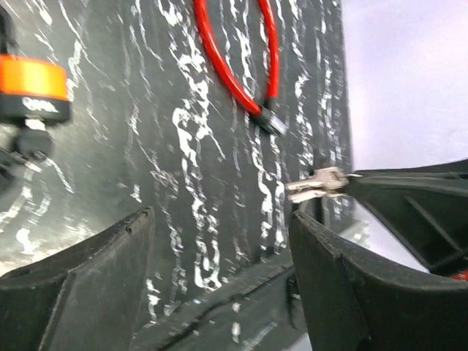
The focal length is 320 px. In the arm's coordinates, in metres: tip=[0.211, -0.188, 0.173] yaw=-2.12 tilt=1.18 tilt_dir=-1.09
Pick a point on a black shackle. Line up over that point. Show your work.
Black shackle: pixel (7, 45)
Where the gripper would land: (61, 205)
Error right in the image: about -0.041 m
Error up in the image: about 0.117 m
Image right, in the arm's axes = (cos(yaw), sin(yaw)) = (cos(-2.12), sin(-2.12)) = (-0.522, -0.853)
Image up, in the arm's axes = (-sin(yaw), cos(yaw)) = (0.853, -0.522)
Move = error right * image right + error up * image up = -0.041 * (-0.522, -0.853) + 0.117 * (0.853, -0.522) = (0.121, -0.026) m
Goal = tip + move = (0.211, -0.188) + (0.121, -0.026) = (0.332, -0.214) m
Length of the move = sqrt(0.121^2 + (-0.026)^2) = 0.124 m
Lined up before the move (within 0.02 m)? 0.124 >= 0.02, so no
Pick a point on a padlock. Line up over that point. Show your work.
Padlock: pixel (31, 80)
Where the gripper would land: (61, 205)
Error right in the image: about -0.032 m
Error up in the image: about 0.089 m
Image right, in the arm's axes = (cos(yaw), sin(yaw)) = (cos(-2.12), sin(-2.12)) = (-0.522, -0.853)
Image up, in the arm's axes = (-sin(yaw), cos(yaw)) = (0.853, -0.522)
Move = error right * image right + error up * image up = -0.032 * (-0.522, -0.853) + 0.089 * (0.853, -0.522) = (0.093, -0.019) m
Goal = tip + move = (0.211, -0.188) + (0.093, -0.019) = (0.304, -0.207) m
Length of the move = sqrt(0.093^2 + (-0.019)^2) = 0.095 m
Lined up before the move (within 0.02 m)? 0.095 >= 0.02, so no
